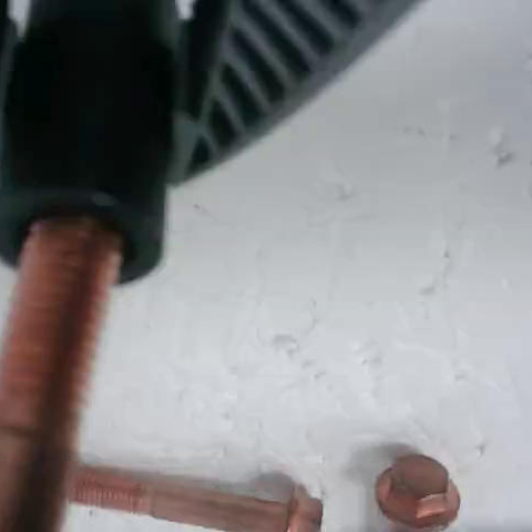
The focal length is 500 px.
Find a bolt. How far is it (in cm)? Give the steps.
Location: (417, 493)
Endpoints: (376, 492), (458, 492)
Apparent size = 458 - 376 = 82 px
True size ~ 3.0 cm
Depth = focal length * true size / apparent size = 500 * 3.0 / 82 = 18.3 cm
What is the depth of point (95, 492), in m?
0.192
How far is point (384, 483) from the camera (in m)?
0.188
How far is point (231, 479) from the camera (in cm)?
19.3
